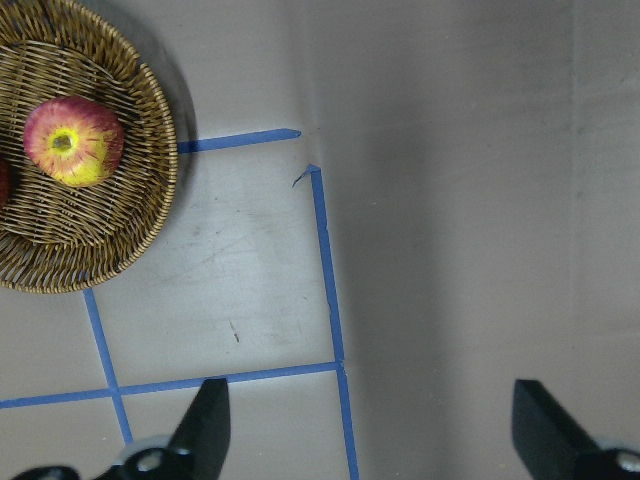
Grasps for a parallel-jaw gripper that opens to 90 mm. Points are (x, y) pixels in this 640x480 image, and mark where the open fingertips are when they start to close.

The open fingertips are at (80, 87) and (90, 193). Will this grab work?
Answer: Yes

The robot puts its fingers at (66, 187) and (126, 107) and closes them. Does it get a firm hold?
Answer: Yes

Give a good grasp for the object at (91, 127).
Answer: [[74, 83], [96, 197]]

